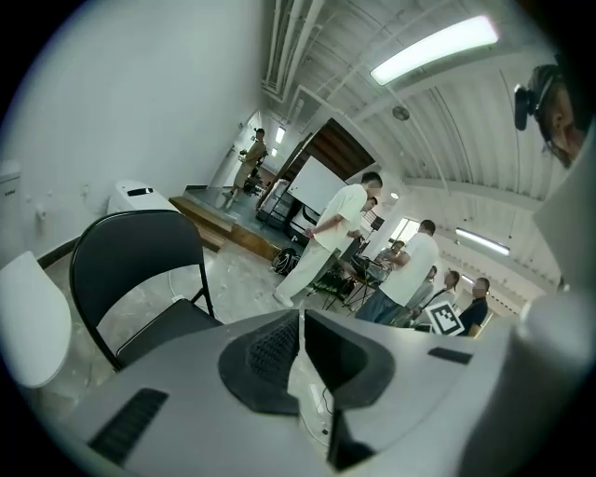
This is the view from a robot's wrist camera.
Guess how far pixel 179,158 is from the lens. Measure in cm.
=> 128 cm
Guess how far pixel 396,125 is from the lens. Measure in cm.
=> 152 cm
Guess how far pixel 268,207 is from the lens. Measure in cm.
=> 312 cm
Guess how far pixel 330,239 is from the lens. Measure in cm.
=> 130 cm
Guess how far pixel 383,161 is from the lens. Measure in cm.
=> 227 cm
